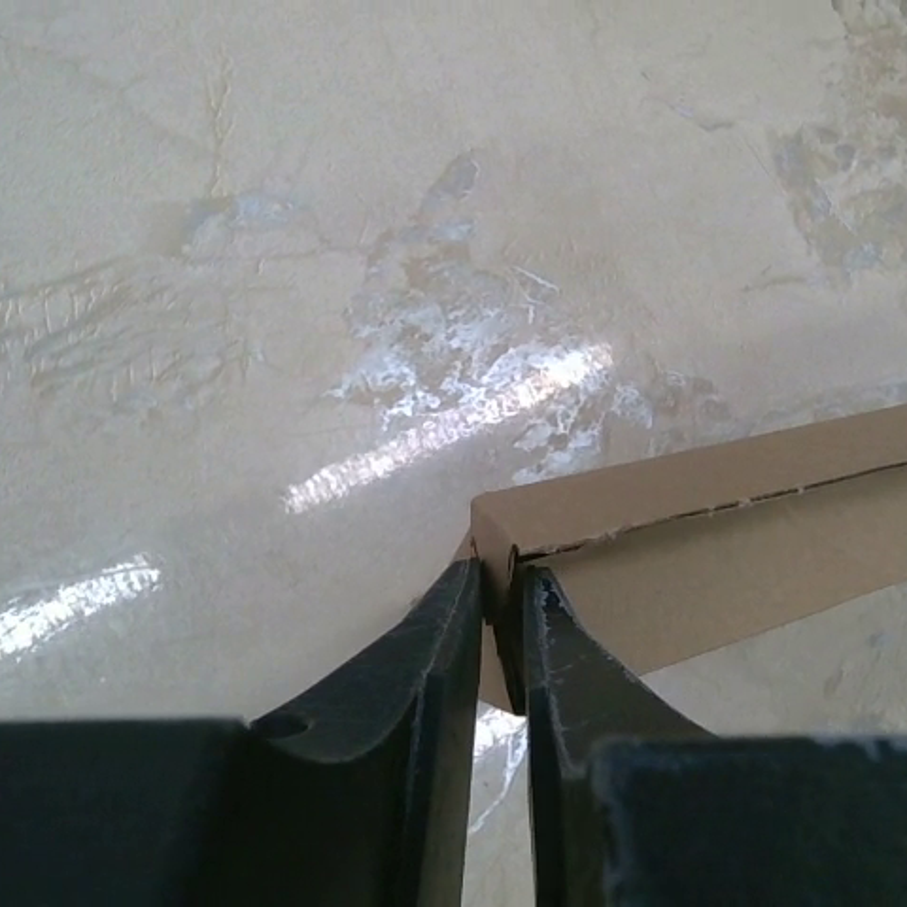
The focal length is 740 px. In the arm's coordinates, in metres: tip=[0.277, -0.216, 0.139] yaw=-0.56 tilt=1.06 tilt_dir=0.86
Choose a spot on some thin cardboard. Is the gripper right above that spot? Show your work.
Thin cardboard: pixel (688, 552)
Where the gripper would land: (502, 581)
Gap right in the image ≈ 0.043 m
Gap up in the image ≈ 0.007 m
Image right, in the arm's axes = (cos(yaw), sin(yaw)) = (cos(-0.56), sin(-0.56)) = (0.847, -0.531)
Image up, in the arm's axes = (-sin(yaw), cos(yaw)) = (0.531, 0.847)
Move = gap right * image right + gap up * image up = 0.043 * (0.847, -0.531) + 0.007 * (0.531, 0.847) = (0.040, -0.017) m
Goal = tip + move = (0.277, -0.216) + (0.040, -0.017) = (0.317, -0.233) m
Length of the move = sqrt(0.040^2 + (-0.017)^2) = 0.043 m
Lined up (within 0.02 m)? 0.043 >= 0.02, so no
